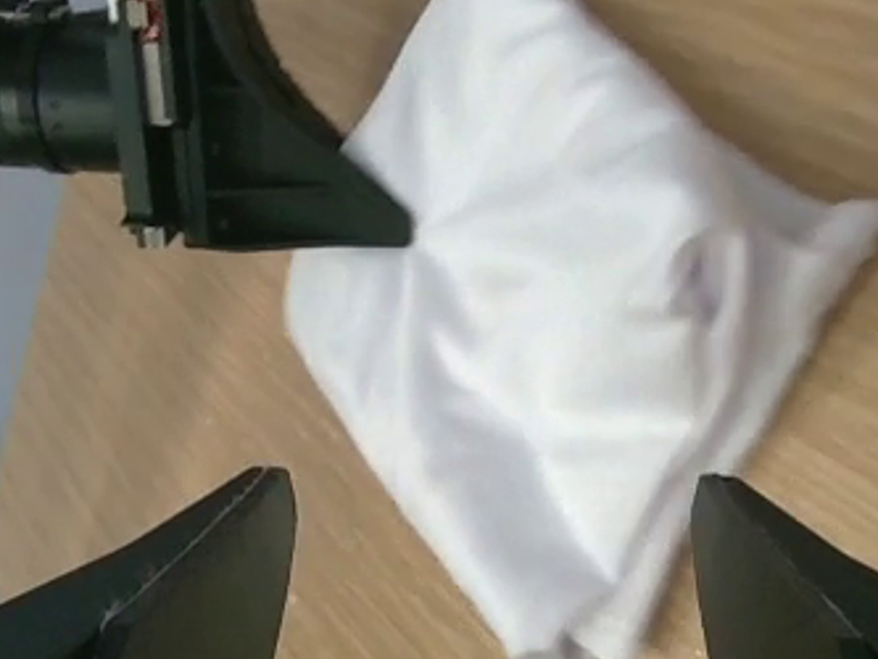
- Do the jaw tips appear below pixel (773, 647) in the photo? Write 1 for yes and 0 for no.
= 0
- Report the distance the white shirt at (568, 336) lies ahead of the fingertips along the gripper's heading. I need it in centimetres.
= 14.4
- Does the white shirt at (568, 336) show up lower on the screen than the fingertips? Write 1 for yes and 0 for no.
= 0
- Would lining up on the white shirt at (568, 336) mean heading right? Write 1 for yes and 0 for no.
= 1
